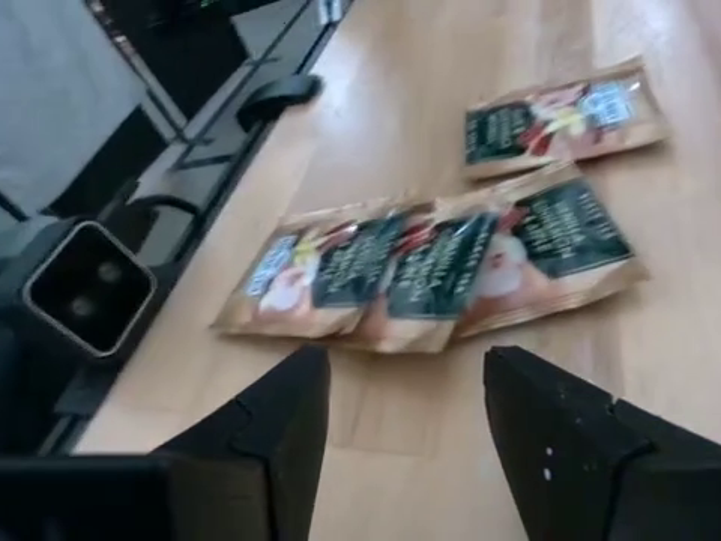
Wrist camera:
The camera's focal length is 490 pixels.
Input: How far does the spot at pixel [517, 187] lie from the point of view of this shot?
[A] 9.7 cm [B] 18.4 cm
Output: [B]
Input: Distance of the spot at pixel [505, 163] from the lens?
[A] 19.7 cm [B] 10.8 cm
Output: [A]
Input: Which of the spot at pixel [137, 44] and the spot at pixel [594, 38] is the camera farther from?
[A] the spot at pixel [594, 38] [B] the spot at pixel [137, 44]
Output: [B]
